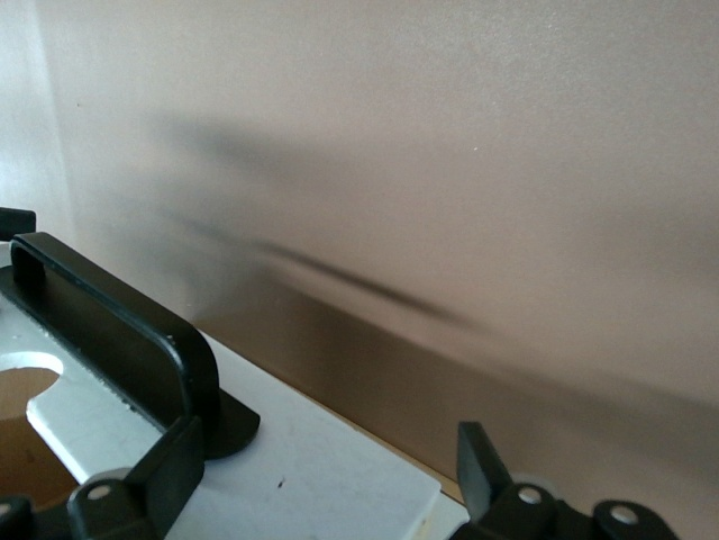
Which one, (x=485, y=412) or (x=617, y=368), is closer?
(x=617, y=368)

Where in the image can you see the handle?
[114,326]

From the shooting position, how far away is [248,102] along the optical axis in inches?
12.13

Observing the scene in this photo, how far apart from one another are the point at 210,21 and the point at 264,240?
16.0cm

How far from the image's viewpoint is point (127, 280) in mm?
493

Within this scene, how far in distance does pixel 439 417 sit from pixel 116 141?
15.66 inches

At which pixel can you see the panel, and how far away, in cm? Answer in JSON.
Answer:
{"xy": [316, 461], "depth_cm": 14.8}

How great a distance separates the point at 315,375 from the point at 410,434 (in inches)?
3.49

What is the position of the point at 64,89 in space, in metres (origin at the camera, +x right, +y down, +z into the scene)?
(-0.319, -0.195, 0.461)

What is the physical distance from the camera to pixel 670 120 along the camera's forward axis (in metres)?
0.174

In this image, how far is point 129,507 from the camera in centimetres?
10.0

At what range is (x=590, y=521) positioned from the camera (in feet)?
0.327

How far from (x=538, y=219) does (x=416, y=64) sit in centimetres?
10.4

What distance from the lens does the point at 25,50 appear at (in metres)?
0.491

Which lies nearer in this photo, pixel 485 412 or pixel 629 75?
pixel 629 75

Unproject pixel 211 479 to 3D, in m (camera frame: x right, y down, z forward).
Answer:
(-0.048, 0.067, 0.139)

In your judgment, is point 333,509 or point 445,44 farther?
point 445,44

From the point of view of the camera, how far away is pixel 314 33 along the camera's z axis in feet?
0.857

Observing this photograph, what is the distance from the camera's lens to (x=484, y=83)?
0.212m
